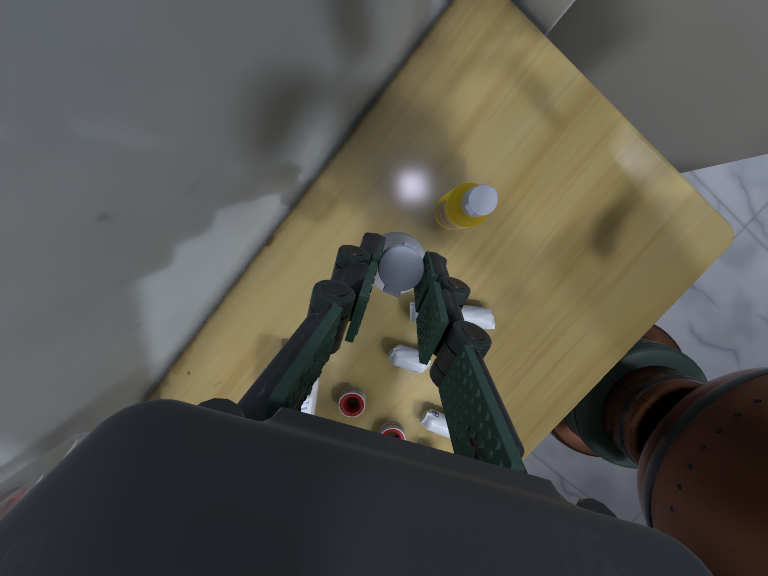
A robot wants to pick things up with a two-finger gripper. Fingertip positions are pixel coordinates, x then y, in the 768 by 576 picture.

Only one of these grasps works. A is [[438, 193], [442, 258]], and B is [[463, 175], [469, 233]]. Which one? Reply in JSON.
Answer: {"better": "B", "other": "slips"}

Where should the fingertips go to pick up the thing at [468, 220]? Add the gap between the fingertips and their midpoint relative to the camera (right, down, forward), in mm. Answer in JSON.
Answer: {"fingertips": [[458, 176], [477, 233]], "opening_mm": 55, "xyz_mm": [79, -77, 288]}

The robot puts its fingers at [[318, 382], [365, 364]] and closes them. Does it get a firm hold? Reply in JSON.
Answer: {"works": false, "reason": "misses"}

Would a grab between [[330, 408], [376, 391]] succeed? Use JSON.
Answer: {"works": true}

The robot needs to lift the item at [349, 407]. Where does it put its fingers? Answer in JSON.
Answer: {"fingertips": [[331, 396], [373, 401]]}

